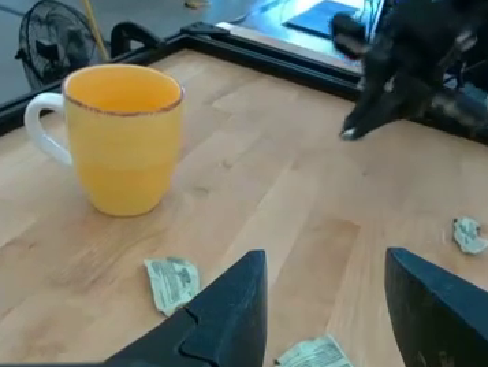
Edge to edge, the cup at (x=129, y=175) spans 10.7 cm.
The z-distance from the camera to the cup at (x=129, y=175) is 33.3 cm.
